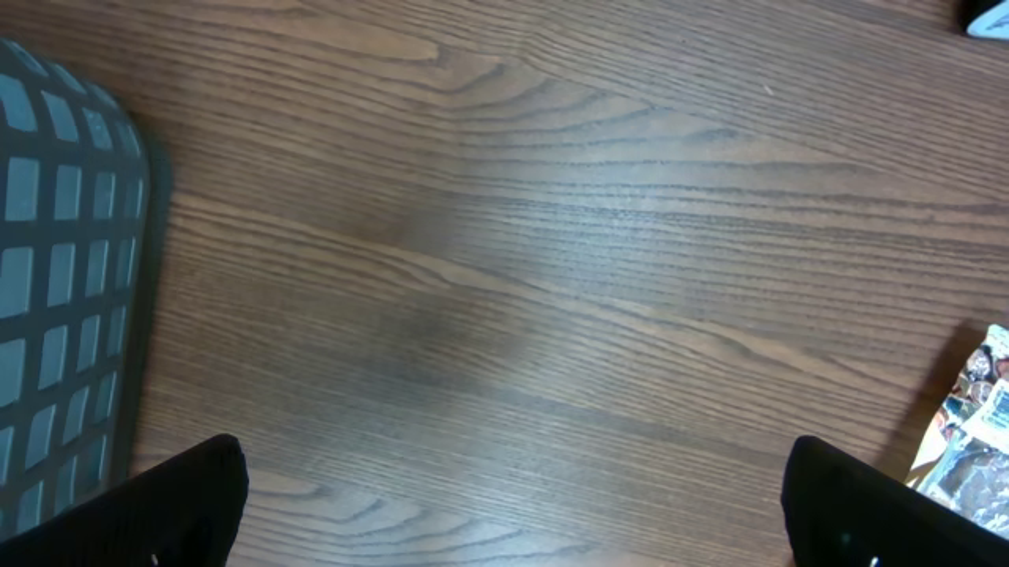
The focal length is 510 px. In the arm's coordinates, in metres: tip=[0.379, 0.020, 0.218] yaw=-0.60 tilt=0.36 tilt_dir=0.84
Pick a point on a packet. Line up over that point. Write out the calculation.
Packet: pixel (957, 473)
Where the gripper would land: (487, 304)
Offset right in the picture ≈ 0.318 m
Offset up in the picture ≈ -0.114 m
Picture right, in the arm's axes = (cos(yaw), sin(yaw)) = (cos(-0.60), sin(-0.60)) = (0.825, -0.565)
Picture up, in the arm's axes = (-sin(yaw), cos(yaw)) = (0.565, 0.825)
Move = offset right · picture right + offset up · picture up = 0.318 · (0.825, -0.565) + (-0.114) · (0.565, 0.825) = (0.198, -0.274) m
Target = tip + move = (0.379, 0.020) + (0.198, -0.274) = (0.577, -0.254) m
Distance to move = √(0.198² + (-0.274)²) = 0.338 m
Lined up before the move (within 0.02 m)? 0.338 ≥ 0.02, so no
